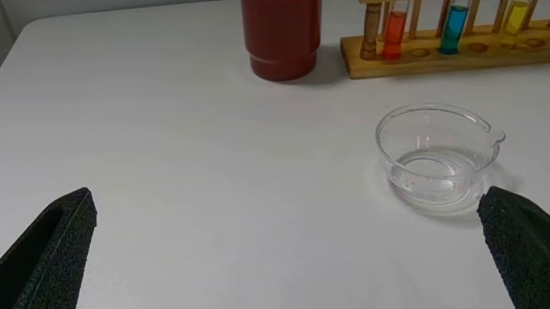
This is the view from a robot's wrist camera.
Question: Seen through the front of a slide of this image, which side holds the container located at (438, 143), left or right?
Answer: right

Question: If the container located at (438, 143) swapped spots with whatever lies at the centre of the frame, would the container located at (438, 143) head left or right?
Answer: left

